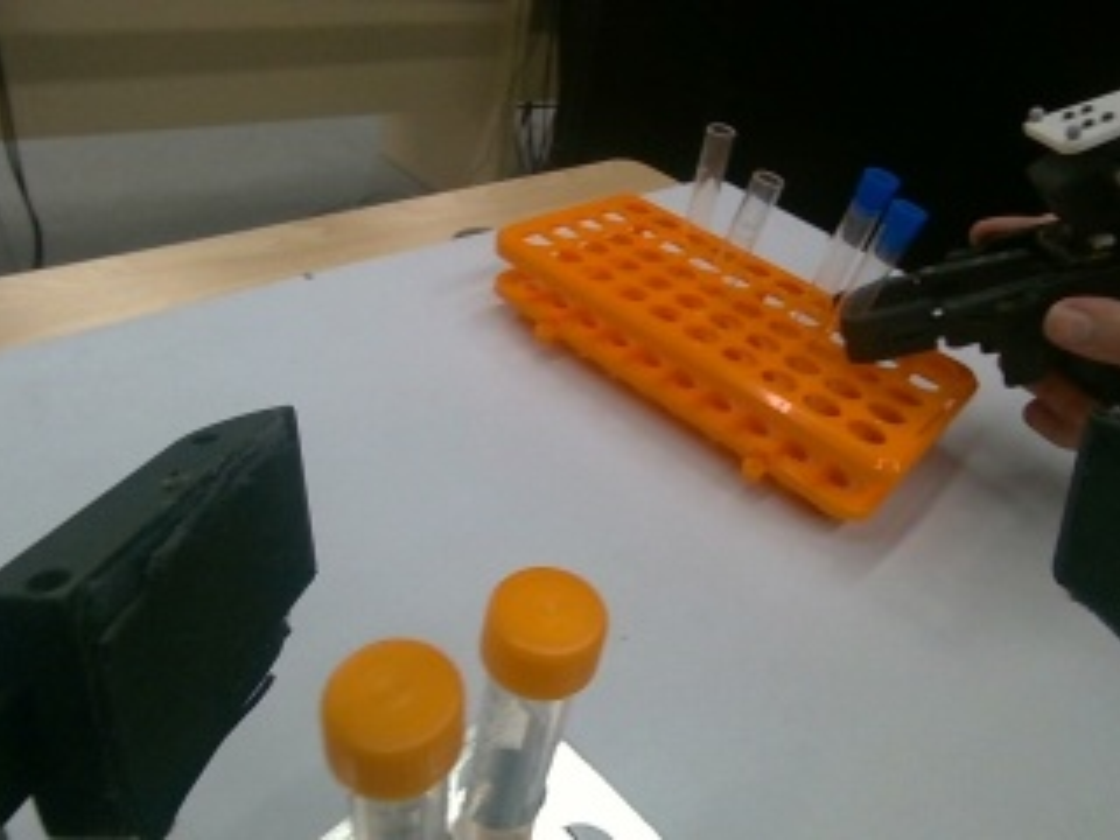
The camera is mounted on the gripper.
If the robot exchanged the positions of the blue cap at <904, 218> and the orange-capped tube at <393, 691>, would the orange-capped tube at <393, 691> appear on the right or left of the blue cap at <904, 218>?
(A) right
(B) left
Answer:
A
When rendering a z-buffer whose values increase with distance from the camera, which has the smaller value, the orange-capped tube at <393, 691> or the blue-capped tube at <876, 183>?
(A) the orange-capped tube
(B) the blue-capped tube
Answer:
A
If a horizontal line sweeps down the photo from its top edge, which would it touch first, the orange-capped tube at <393, 691> or the blue cap at <904, 218>?
(A) the orange-capped tube
(B) the blue cap
Answer:
B
Turn the image a quarter turn anticlockwise: which of the blue-capped tube at <876, 183> or the orange-capped tube at <393, 691> is then nearer the right-hand edge?
(A) the orange-capped tube
(B) the blue-capped tube
Answer:
A
Suppose you stand behind the camera facing the same way. Which shoulder, right or left, is the blue cap at <904, 218> farther from?
(A) right
(B) left
Answer:
B
If the wrist camera rolled 180 degrees about its lens axis, on which side of the orange-capped tube at <393, 691> would the blue-capped tube at <876, 183> appear, right or left?
(A) right
(B) left
Answer:
B
